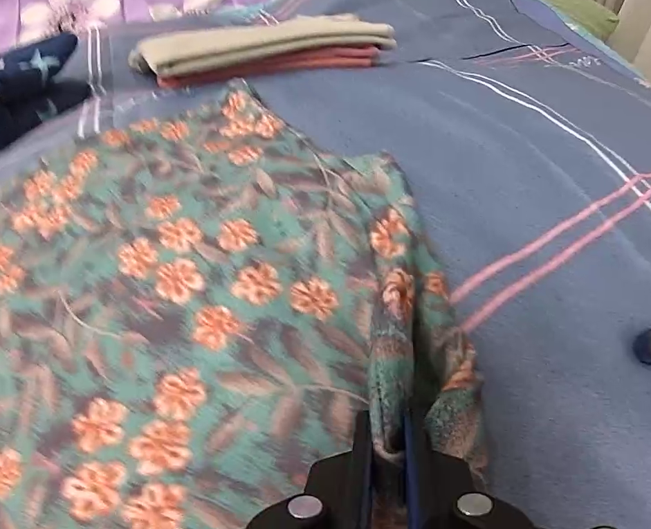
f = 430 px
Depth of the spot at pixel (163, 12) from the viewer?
75.4 cm
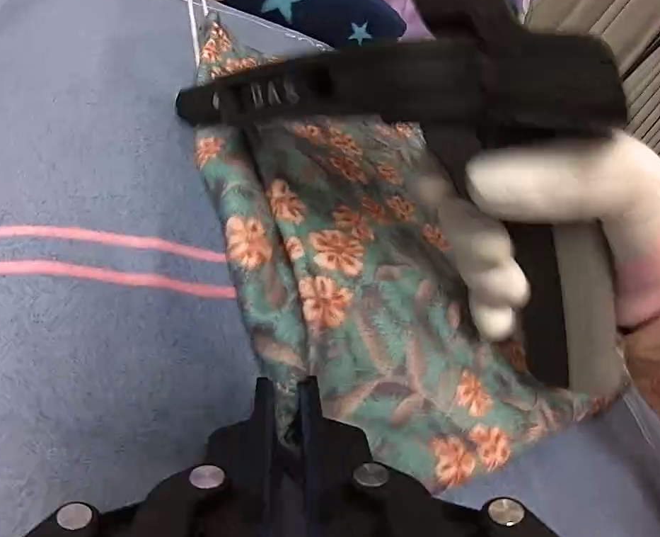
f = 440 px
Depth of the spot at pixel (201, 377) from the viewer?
11.1 cm
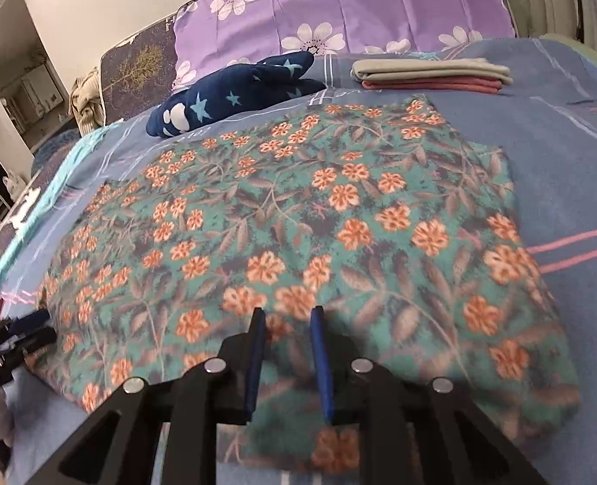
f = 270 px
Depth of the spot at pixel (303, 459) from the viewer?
7.7 cm
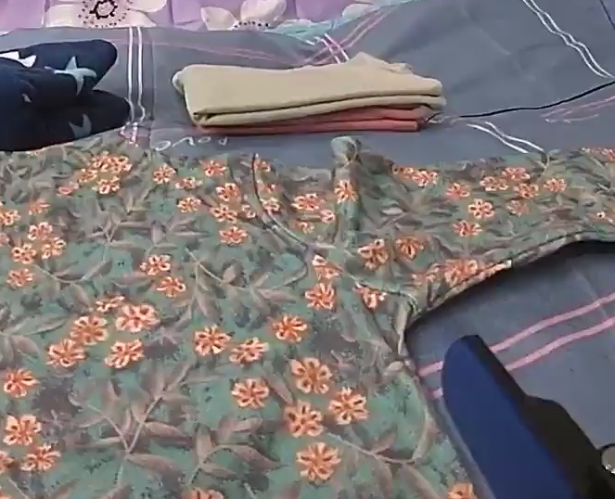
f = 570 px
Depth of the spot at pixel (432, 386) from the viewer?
26.1 cm
